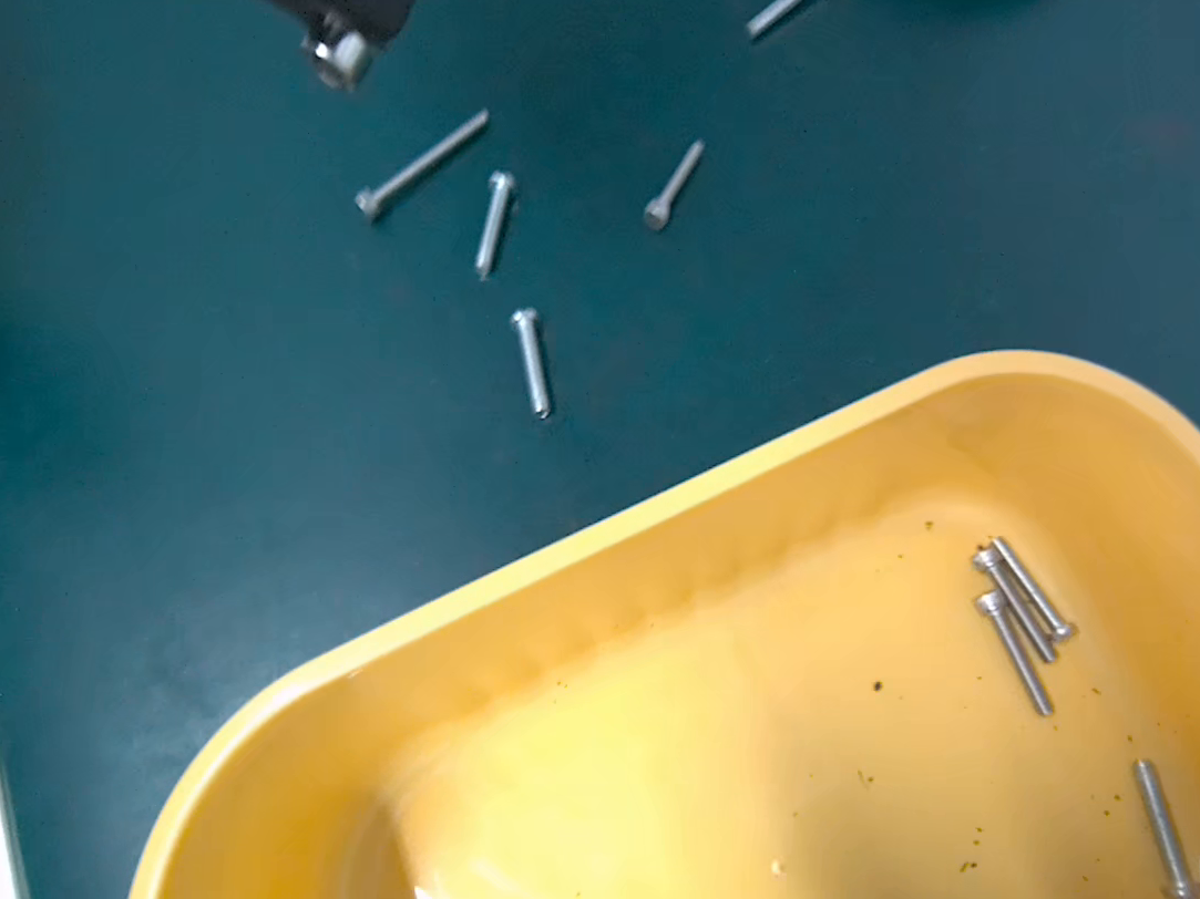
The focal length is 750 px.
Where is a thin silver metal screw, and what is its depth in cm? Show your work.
Pixel: (437, 154)
Endpoints: (362, 210), (483, 109)
Size in the image = sqrt((483 - 362)**2 + (210 - 109)**2) = 158 px
Real size ~ 6.0 cm
Distance = focal length * real size / size in the image = 750 * 6.0 / 158 = 28.5 cm
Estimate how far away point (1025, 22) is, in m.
0.306
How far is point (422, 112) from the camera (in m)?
0.285
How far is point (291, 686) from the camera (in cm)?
15.9
